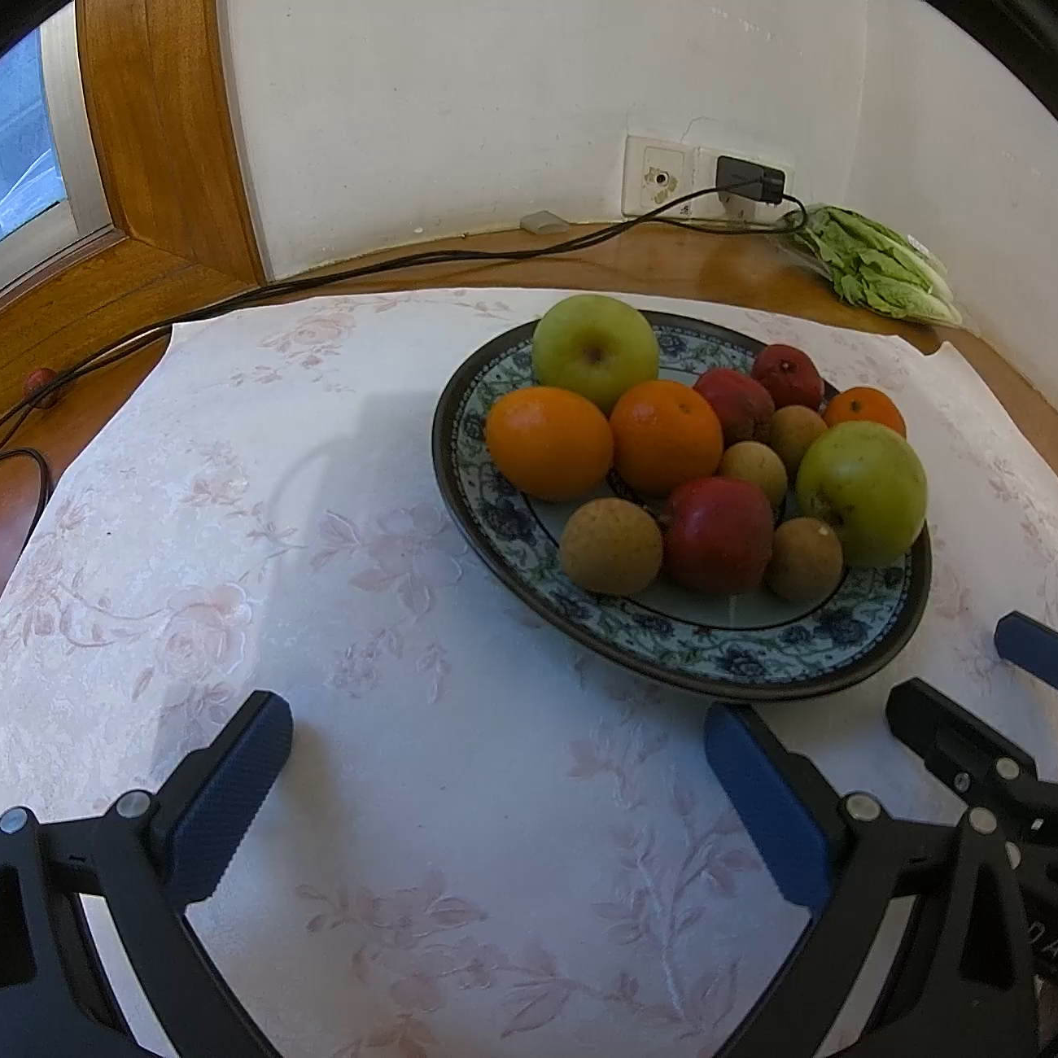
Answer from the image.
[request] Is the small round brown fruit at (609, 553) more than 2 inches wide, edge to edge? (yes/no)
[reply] no
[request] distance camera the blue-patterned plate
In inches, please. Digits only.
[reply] 4.5
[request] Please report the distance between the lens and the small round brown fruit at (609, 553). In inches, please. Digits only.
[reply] 4.5
